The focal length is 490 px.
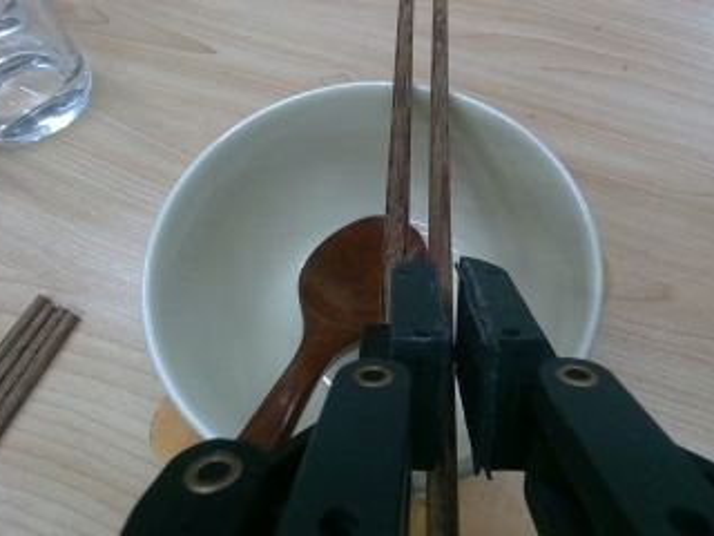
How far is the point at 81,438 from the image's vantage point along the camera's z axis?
18.4 centimetres

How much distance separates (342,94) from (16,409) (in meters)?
0.165

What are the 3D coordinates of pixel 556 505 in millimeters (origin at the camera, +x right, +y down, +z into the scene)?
(27, 33, 64)

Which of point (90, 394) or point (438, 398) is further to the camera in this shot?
point (90, 394)

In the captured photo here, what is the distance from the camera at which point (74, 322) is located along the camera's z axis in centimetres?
20.3

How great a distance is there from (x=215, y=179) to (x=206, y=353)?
0.052m

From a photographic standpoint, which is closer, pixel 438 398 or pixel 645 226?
pixel 438 398

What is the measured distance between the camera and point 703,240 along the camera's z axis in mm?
193

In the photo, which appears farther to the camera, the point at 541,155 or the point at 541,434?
the point at 541,155

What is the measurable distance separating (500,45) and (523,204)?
0.148 meters

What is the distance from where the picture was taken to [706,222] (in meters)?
0.197

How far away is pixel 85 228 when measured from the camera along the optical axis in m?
0.226

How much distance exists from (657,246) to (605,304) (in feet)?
0.123

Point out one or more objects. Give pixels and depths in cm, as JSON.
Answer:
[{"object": "small cream ceramic bowl", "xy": [210, 240], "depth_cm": 15.3}]

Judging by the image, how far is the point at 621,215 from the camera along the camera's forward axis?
20.2 centimetres

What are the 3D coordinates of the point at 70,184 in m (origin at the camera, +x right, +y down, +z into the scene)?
(-0.132, -0.039, 0.238)

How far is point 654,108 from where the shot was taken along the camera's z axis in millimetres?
227

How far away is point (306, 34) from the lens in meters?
0.271
